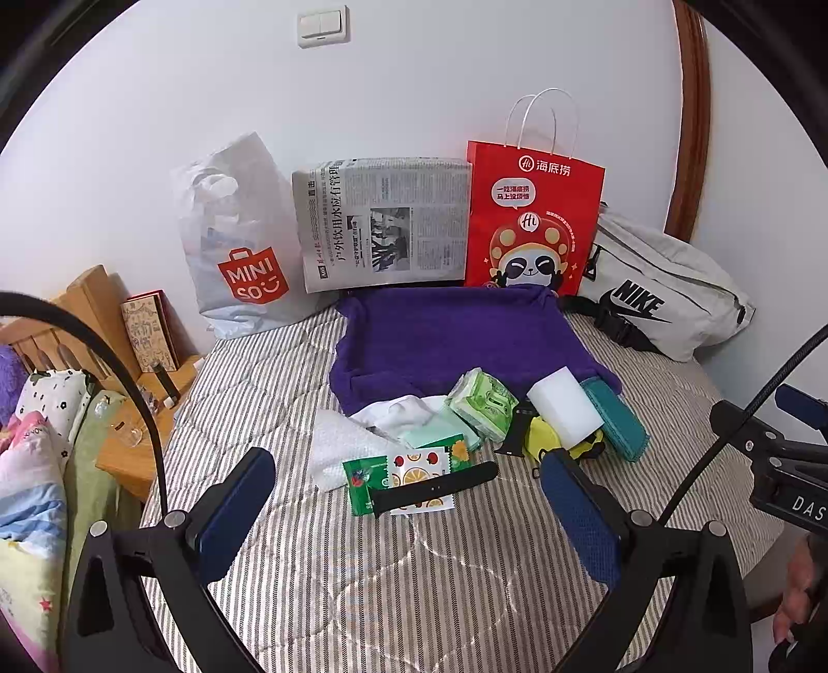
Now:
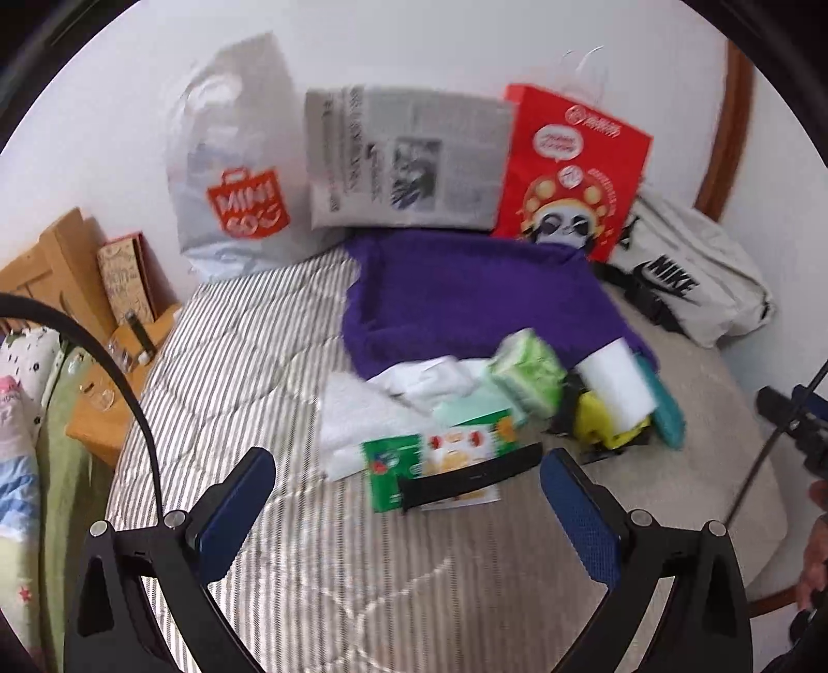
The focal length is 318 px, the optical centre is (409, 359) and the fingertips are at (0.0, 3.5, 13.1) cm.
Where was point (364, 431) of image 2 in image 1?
[345, 453]
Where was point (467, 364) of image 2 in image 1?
[427, 400]
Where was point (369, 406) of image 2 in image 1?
[350, 435]
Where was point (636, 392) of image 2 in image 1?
[580, 412]
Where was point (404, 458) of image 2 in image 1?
[375, 474]
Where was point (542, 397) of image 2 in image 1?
[492, 424]
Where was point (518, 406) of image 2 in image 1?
[472, 431]
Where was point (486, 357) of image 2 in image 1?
[445, 394]
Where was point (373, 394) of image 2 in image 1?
[353, 426]
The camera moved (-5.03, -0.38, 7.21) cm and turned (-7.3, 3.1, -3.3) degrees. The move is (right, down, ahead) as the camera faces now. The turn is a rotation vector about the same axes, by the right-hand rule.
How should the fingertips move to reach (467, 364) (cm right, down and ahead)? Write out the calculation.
Same point in image 1: (427, 400)
Lens distortion: small
Without the rotation = (427, 400) rotated by (7.3, -3.1, 3.3) degrees = (408, 360)
Disparity in x = 408 − 467 = -59 px
Pixels from centre = 408 − 409 = -1 px
Depth = (focal length × move right − pixels from centre × move ahead) ÷ disparity = (318 × (-5.03) − (-1) × 7.21) ÷ (-59) = (-1599.54 − (-7.21)) ÷ (-59) = -1592.33 ÷ (-59) = 27.0 cm
Right of the camera = (x − centre x) × depth ÷ focal length = (467 − 409) × 27.0 ÷ 318 = 4.9 cm
Down from the camera = (y − centre y) × depth ÷ focal length = (364 − 359) × 27.0 ÷ 318 = 0.4 cm
Offset = (right, down, depth) − fingertips = (4.9, 0.4, 27.0) − (0.0, 3.5, 13.1) = (4.9, -3.1, 13.9) cm
Between the fingers? no
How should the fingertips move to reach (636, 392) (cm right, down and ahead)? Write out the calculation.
Same point in image 1: (580, 412)
Lens distortion: too large to triangulate
Estimated depth ≈ 24.1 cm
Right of the camera ≈ 21.2 cm
Down from the camera ≈ 3.0 cm
Offset = (right, down, depth) − fingertips = (21.2, 3.0, 24.1) − (0.0, 3.5, 13.1) = (21.2, -0.5, 11.0) cm
Between the fingers? no
